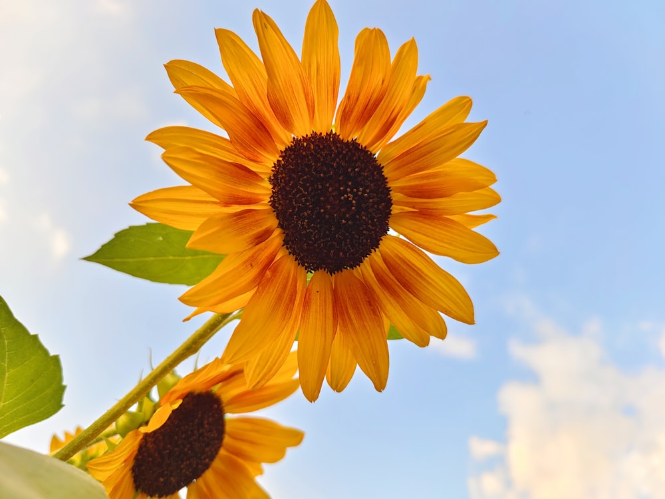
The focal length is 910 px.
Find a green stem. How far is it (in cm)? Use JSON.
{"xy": [145, 385], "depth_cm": 34.9}
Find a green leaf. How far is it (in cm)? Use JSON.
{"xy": [156, 255], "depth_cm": 36.4}
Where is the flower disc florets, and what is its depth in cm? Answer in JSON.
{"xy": [330, 201], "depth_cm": 38.8}
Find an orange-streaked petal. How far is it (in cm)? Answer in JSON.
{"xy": [316, 333], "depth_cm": 37.5}
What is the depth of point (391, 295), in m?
0.393
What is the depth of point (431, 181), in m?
0.382
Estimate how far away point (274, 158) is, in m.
0.387
